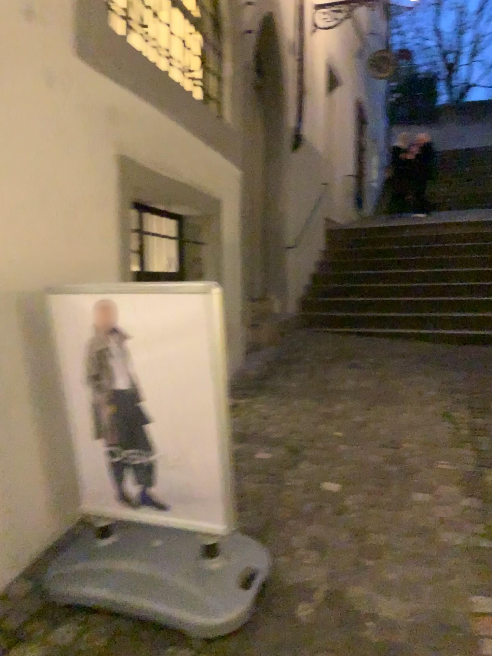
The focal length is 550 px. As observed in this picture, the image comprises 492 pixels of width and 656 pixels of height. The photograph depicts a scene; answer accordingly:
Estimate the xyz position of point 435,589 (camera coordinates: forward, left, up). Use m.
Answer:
(1.96, -0.68, -0.96)

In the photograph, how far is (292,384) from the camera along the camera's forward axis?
14.5 feet

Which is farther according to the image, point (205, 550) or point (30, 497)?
point (30, 497)

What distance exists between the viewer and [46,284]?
222cm

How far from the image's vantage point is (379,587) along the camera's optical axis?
6.46 feet

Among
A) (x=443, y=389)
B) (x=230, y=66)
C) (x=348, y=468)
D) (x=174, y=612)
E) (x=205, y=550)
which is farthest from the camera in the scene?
(x=230, y=66)

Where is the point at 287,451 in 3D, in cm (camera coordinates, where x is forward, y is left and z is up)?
(316, -24, -75)

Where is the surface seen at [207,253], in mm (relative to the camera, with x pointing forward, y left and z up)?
(4363, 297, 534)

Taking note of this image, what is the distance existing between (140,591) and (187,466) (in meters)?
0.43

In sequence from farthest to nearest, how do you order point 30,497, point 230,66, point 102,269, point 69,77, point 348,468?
point 230,66, point 348,468, point 102,269, point 69,77, point 30,497

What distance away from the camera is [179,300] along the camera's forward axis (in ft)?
5.88

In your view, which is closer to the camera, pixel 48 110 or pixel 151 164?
pixel 48 110

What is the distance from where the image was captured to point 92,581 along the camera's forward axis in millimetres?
1909

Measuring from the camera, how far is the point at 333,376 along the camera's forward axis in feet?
15.0

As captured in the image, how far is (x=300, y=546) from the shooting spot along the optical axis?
2230 mm

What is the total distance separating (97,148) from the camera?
2.56 m

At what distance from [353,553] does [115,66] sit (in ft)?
8.12

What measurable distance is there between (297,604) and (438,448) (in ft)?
5.16

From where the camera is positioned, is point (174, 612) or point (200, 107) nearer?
point (174, 612)

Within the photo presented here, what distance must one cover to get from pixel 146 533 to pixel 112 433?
400mm

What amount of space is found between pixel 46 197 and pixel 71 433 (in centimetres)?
99

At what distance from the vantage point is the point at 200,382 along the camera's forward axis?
6.03 ft

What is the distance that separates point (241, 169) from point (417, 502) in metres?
3.28
